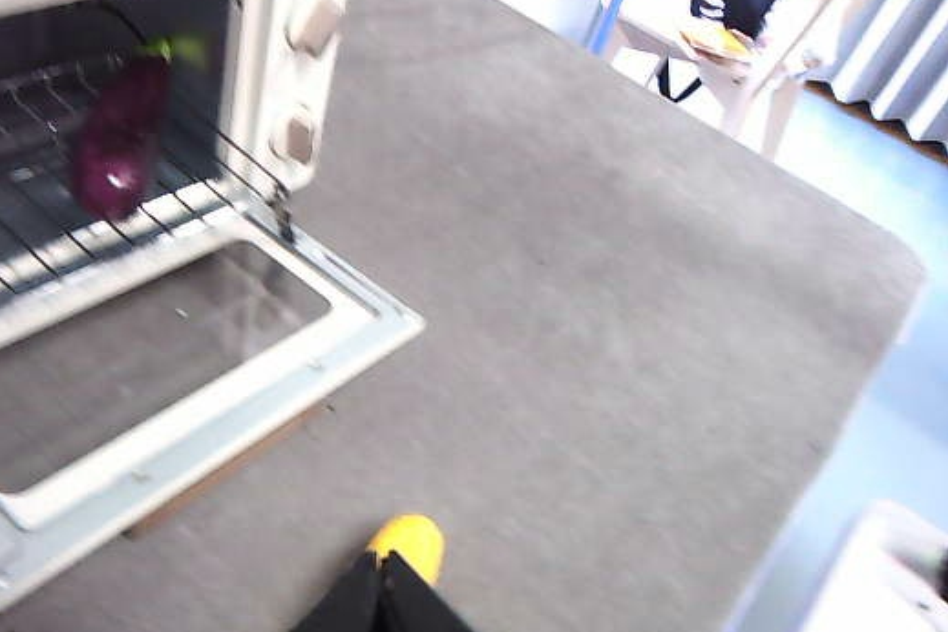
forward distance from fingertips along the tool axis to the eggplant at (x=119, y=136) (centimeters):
37.6
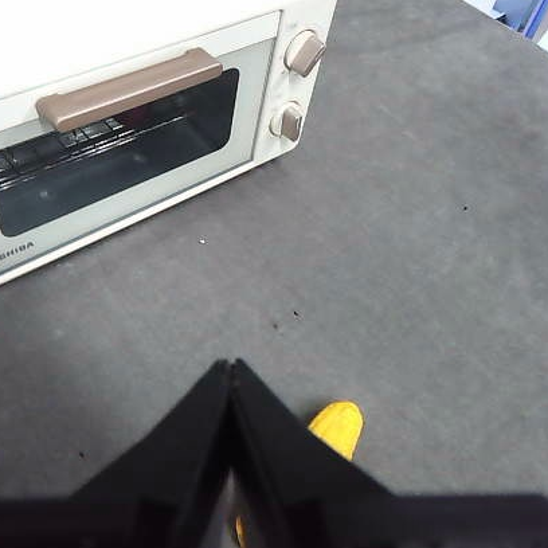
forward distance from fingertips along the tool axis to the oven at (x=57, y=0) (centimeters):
38.3
